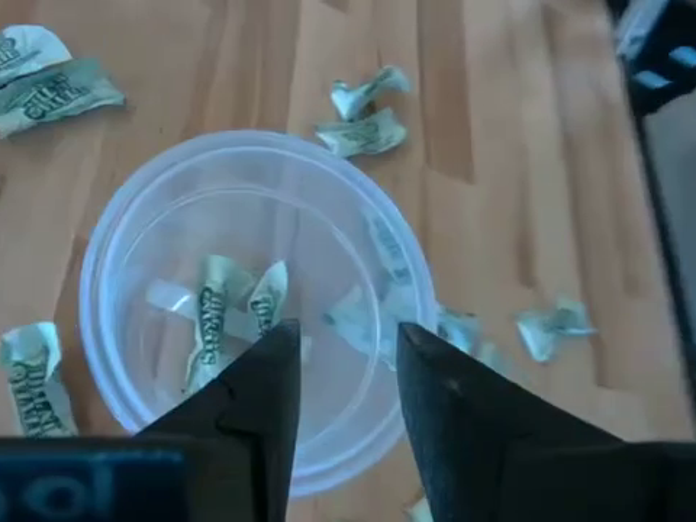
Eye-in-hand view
Measured only along the gripper's pointing direction, how far away from the fingertips is the green-and-white packet at [29, 345]? In millimeters, please. Answer in a sentence.
The green-and-white packet at [29, 345] lies ahead of the gripper tips, along the gripper axis, by 61 mm.
Can you tell me the distance from the gripper's fingers to the pale green packet at [68, 89]? In millimeters, please. Reply in plain English.
Distance from the fingertips to the pale green packet at [68, 89]: 192 mm.
Compared with the jaws, is the green-and-white packet at [29, 345] on the left or the right? Answer in a sentence.
The lateral correction needed for the green-and-white packet at [29, 345] is to the left.
